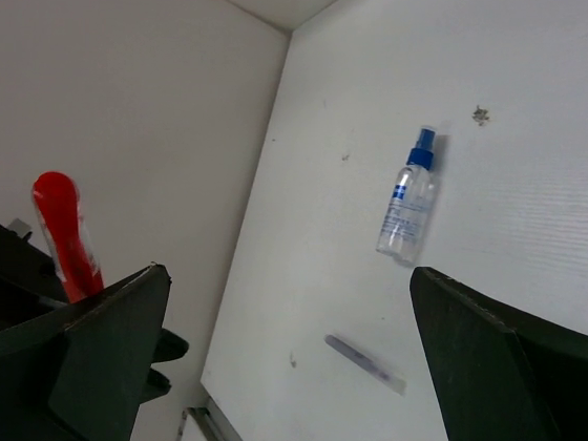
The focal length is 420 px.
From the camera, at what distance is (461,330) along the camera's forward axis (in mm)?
106

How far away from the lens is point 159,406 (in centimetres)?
73.3

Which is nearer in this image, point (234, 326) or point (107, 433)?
point (107, 433)

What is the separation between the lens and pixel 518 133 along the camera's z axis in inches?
13.38

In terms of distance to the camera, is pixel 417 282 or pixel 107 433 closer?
pixel 107 433

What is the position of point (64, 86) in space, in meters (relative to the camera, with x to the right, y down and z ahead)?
(-0.356, -0.208, 0.629)

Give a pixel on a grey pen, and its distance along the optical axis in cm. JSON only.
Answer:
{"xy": [364, 362], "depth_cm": 41.6}

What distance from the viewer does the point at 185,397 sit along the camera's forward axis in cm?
75.7

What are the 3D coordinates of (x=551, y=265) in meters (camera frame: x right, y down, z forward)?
(0.181, 0.031, 0.291)

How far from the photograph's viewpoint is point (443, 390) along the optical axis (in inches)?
4.68

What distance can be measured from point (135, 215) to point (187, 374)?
30.6cm

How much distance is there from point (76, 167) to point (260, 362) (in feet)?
1.367

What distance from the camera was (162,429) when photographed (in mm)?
739

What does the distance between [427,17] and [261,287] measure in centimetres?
43.4

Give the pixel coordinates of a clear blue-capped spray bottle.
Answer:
(408, 192)

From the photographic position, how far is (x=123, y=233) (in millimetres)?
687

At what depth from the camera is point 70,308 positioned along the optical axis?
10.1 cm

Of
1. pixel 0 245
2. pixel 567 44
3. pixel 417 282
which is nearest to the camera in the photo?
pixel 417 282

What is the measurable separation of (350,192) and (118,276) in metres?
0.422
